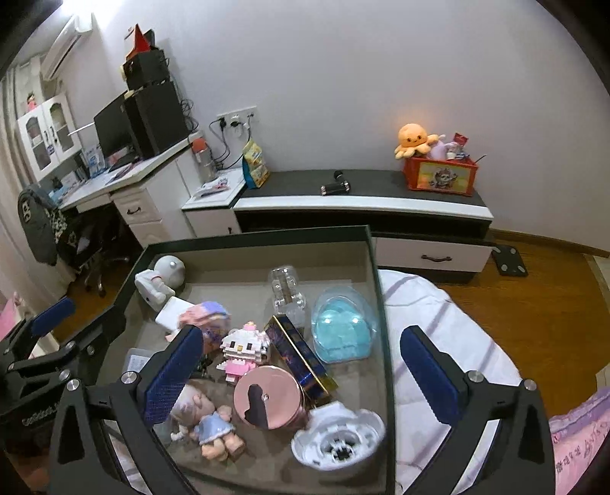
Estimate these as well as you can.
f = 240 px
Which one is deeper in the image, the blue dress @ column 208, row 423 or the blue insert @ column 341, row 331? blue insert
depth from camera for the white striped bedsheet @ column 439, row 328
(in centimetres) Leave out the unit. 19.1
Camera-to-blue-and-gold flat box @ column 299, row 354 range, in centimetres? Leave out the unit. 16.7
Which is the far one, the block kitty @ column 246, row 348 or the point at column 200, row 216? point at column 200, row 216
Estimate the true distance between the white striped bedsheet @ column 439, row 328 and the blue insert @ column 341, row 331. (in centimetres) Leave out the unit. 9.6
